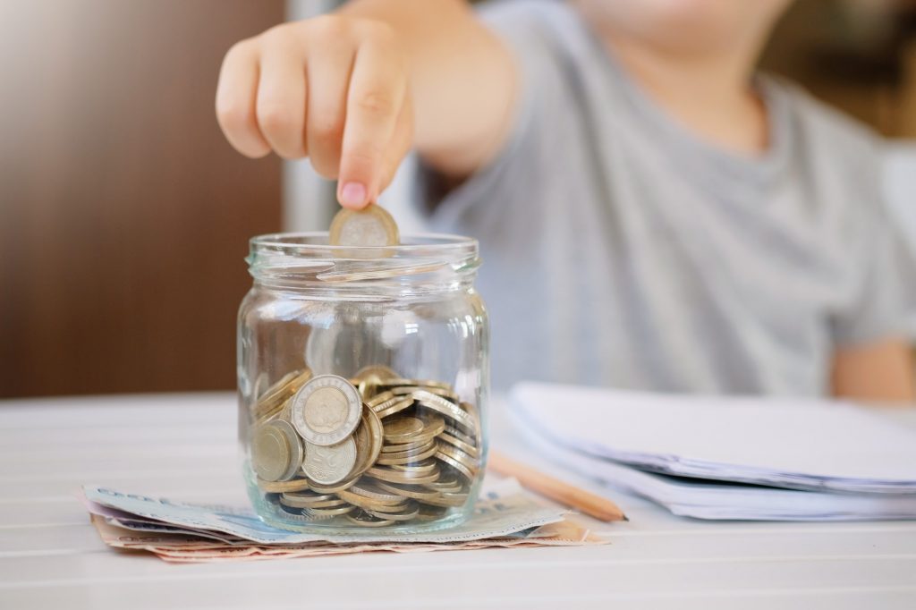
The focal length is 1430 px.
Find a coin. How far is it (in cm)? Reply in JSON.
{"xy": [326, 410], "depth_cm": 48.0}
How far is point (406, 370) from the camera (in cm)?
52.5
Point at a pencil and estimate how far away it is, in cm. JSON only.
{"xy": [557, 489], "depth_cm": 56.6}
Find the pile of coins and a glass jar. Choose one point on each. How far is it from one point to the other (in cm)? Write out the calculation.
Pile of coins: at (365, 448), depth: about 47.9 cm
Glass jar: at (361, 384), depth: about 50.8 cm
Offset in the image plane: about 2.0 cm
Depth offset = 50.8 - 47.9 = 2.9 cm
Distance = sqrt(offset in the image plane^2 + depth offset^2) = sqrt(2.0^2 + 2.9^2) = 3.5 cm
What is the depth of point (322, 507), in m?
0.489
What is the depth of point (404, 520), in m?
0.499
